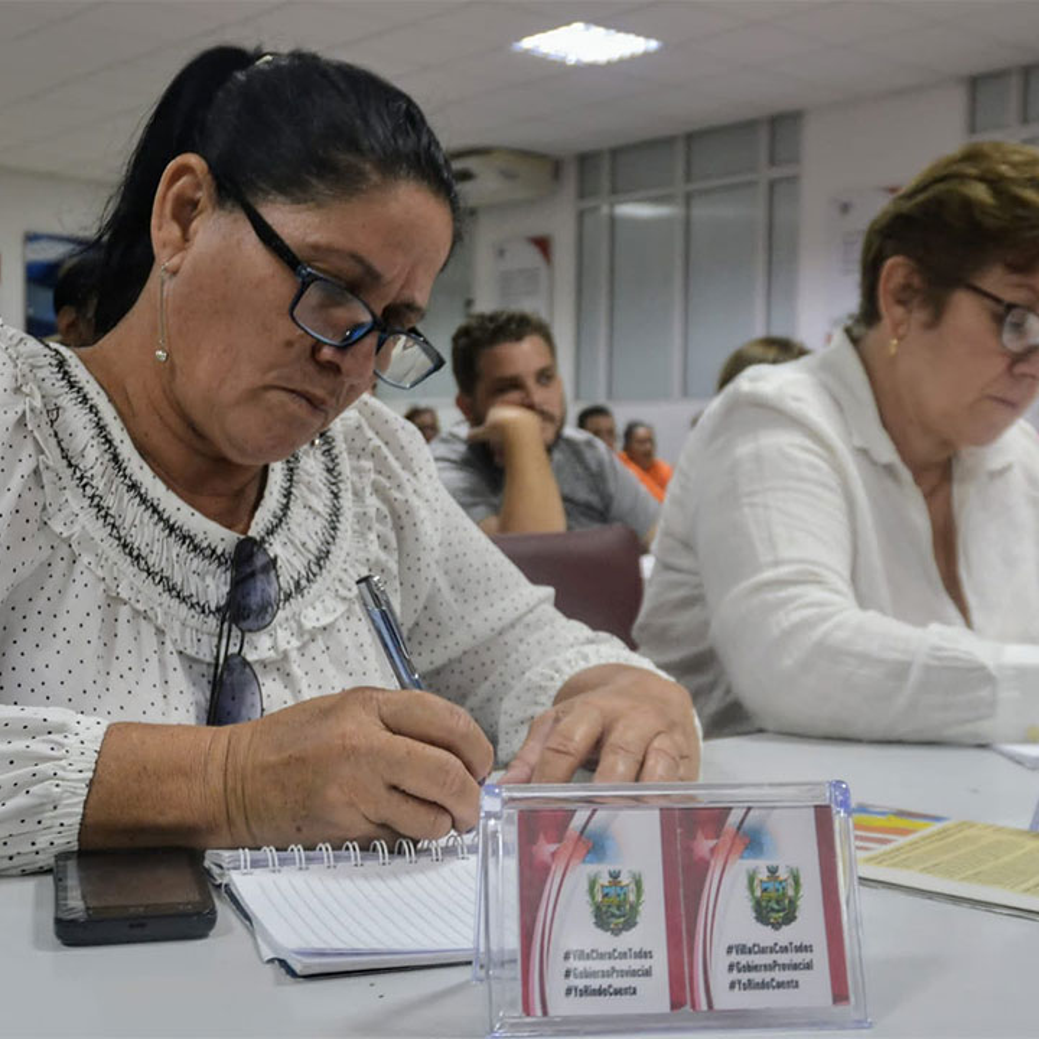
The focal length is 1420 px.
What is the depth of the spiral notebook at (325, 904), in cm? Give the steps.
Opposite edges: (214, 880), (478, 861)
Real size ≈ 15.7 cm
Size in pixels = √((478 - 214)² + (880 - 861)²) = 265 px
Distance = focal length · real size / size in pixels = 1420 · 15.7 / 265 = 84.1 cm
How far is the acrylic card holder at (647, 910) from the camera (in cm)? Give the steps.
Opposite edges: (476, 918), (858, 905)
Real size ≈ 18.7 cm
Size in pixels = √((858 - 476)² + (918 - 905)²) = 382 px
Distance = focal length · real size / size in pixels = 1420 · 18.7 / 382 = 69.5 cm
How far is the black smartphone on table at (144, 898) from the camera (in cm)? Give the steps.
Opposite edges: (53, 902), (214, 896)
Real size ≈ 9.2 cm
Size in pixels = √((214 - 53)² + (902 - 896)²) = 161 px
Distance = focal length · real size / size in pixels = 1420 · 9.2 / 161 = 81.1 cm
